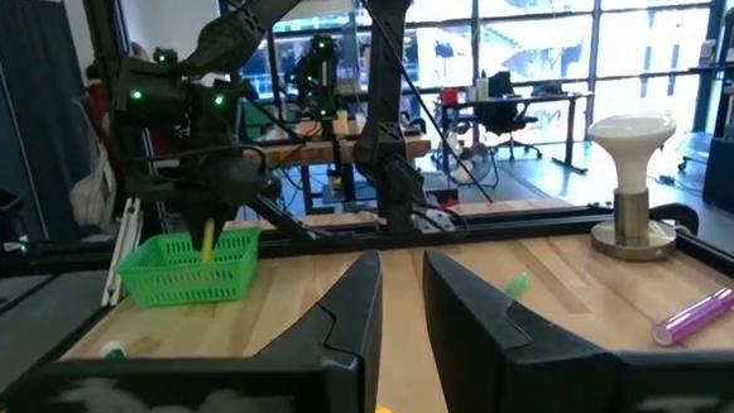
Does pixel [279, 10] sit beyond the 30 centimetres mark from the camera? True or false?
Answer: True.
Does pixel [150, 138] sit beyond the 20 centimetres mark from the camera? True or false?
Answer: True.
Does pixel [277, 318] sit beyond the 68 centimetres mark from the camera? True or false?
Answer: False.
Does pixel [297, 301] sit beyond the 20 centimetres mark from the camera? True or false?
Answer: True.
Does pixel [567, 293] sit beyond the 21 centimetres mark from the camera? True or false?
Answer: True.
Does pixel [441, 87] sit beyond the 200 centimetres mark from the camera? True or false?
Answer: True.
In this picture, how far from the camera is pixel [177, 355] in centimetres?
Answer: 40.3 centimetres, roughly.
